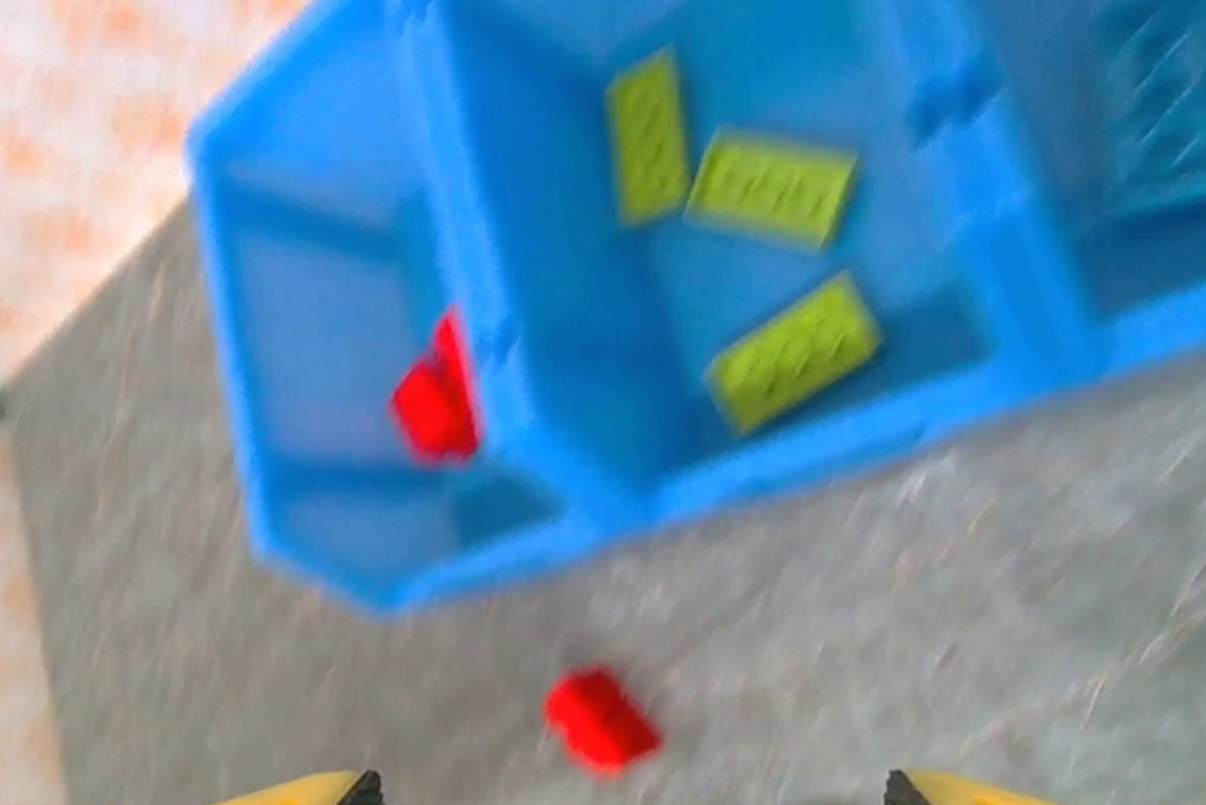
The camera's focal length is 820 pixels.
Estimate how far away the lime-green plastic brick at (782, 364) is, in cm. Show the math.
True span ≈ 6.7 cm
Opposite edges: (722, 405), (865, 310)
Span in pixels = √((865 − 722)² + (405 − 310)²) = 172 px
Depth = focal length × true span / span in pixels = 820 × 6.7 / 172 = 31.9 cm
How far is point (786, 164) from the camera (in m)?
0.322
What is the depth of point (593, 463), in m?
0.282
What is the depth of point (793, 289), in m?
0.331
